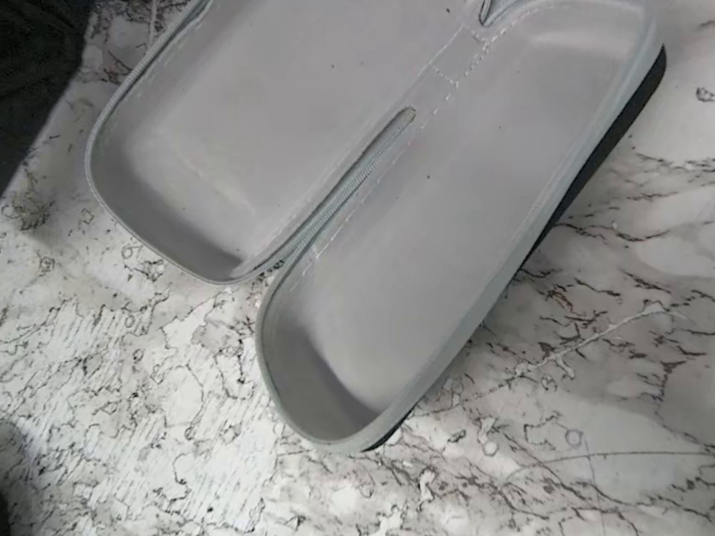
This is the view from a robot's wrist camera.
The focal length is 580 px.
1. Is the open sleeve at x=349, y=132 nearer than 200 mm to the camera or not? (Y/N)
N
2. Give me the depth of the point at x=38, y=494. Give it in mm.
268 mm
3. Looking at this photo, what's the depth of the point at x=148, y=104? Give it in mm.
236 mm
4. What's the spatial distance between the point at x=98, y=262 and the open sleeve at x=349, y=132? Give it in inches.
5.3 in
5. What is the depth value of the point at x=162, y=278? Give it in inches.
10.7 in
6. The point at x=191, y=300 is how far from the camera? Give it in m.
0.264 m
